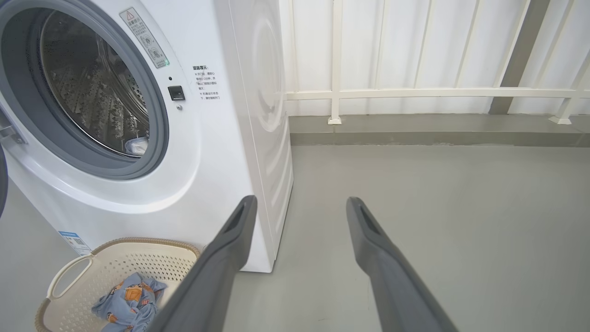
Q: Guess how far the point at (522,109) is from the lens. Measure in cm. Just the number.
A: 100.3
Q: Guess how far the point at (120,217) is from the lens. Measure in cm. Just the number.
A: 45.4
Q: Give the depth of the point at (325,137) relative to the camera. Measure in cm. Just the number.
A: 96.7
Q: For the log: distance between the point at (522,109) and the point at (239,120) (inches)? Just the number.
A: 52.8
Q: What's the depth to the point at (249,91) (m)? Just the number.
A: 0.345
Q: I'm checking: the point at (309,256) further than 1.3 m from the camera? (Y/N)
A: N
